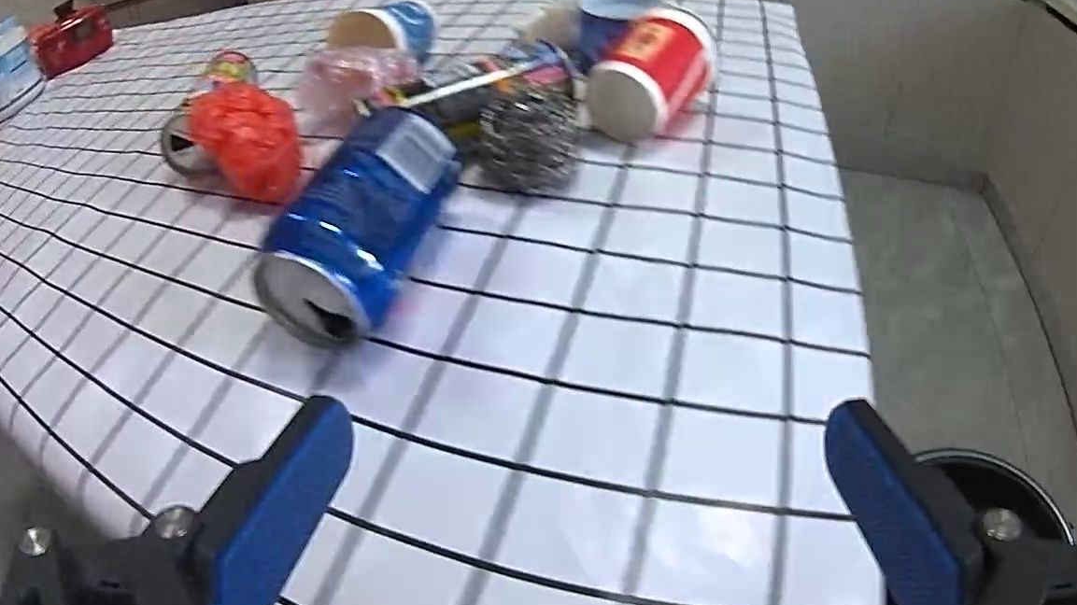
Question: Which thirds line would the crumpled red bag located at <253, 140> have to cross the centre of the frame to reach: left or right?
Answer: right

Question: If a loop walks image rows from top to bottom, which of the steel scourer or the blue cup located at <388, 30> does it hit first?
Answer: the blue cup

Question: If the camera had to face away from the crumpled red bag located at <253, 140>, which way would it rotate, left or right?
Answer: right

